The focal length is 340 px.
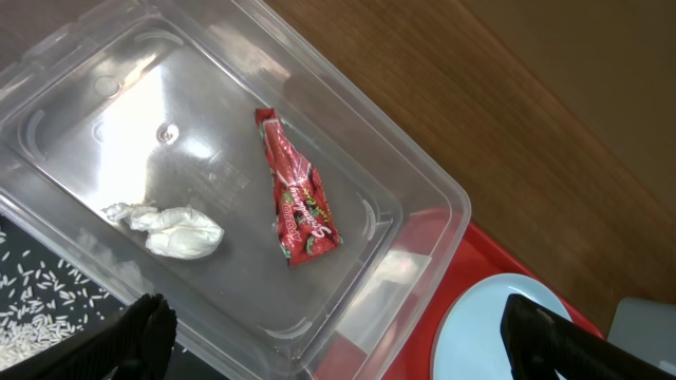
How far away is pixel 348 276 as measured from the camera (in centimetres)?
31.3

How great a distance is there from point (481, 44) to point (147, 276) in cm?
43.5

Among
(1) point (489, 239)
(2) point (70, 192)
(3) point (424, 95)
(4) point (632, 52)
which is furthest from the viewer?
(4) point (632, 52)

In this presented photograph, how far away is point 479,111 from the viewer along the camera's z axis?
40.3 centimetres

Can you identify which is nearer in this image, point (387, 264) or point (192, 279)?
point (192, 279)

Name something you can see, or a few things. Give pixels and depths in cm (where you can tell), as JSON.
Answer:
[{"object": "clear tub", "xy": [428, 184]}, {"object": "red wrapper", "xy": [298, 201], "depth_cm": 29.5}, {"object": "white tissue", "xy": [174, 226], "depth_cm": 24.8}]

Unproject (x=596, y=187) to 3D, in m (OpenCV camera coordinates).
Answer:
(0.338, -0.005, 0.446)

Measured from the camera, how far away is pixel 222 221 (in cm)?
28.6

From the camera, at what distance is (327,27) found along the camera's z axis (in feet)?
1.17

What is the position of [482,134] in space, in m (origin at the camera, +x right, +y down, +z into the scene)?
(0.167, -0.066, 0.399)

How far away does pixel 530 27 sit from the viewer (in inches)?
17.90

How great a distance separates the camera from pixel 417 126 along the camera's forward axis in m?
0.37

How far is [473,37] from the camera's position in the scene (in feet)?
1.38

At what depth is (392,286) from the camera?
0.26 m

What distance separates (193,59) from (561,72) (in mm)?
458

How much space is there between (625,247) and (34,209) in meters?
0.60

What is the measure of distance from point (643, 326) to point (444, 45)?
0.40 meters

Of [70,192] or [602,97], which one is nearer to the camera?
[70,192]
